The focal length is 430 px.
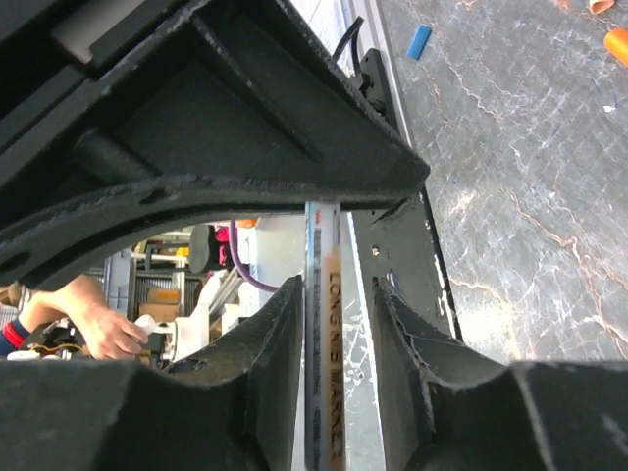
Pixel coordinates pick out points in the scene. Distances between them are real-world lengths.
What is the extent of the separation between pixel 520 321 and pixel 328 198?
0.214 meters

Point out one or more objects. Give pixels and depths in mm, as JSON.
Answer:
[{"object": "pen", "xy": [324, 324], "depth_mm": 117}]

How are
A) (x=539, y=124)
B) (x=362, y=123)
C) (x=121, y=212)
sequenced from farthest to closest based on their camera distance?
(x=539, y=124) > (x=362, y=123) > (x=121, y=212)

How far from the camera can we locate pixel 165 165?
0.109m

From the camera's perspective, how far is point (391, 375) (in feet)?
0.321

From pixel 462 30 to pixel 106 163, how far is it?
13.77 inches

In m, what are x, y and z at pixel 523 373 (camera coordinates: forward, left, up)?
(0.035, -0.018, -0.012)

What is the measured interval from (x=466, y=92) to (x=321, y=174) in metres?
0.274

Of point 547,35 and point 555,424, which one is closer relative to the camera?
point 555,424

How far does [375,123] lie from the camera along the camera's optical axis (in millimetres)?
130

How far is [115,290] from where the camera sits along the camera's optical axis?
3.470m

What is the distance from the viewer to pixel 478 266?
31.6 cm

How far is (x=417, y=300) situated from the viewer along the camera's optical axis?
375 mm

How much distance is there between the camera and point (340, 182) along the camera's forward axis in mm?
124

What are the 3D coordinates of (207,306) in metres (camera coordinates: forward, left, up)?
(1.031, 0.252, -0.170)

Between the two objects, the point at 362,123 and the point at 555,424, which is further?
the point at 362,123

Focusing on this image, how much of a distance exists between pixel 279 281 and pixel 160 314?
305.8 cm

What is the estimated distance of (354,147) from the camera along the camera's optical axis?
0.127 meters
